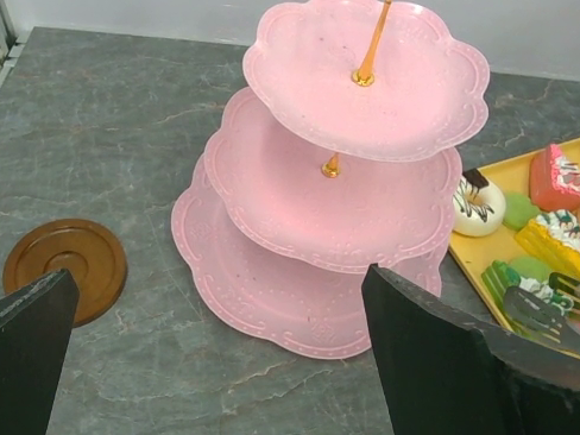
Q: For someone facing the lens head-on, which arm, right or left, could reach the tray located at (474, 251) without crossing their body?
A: left
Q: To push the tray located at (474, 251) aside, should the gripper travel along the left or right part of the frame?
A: right
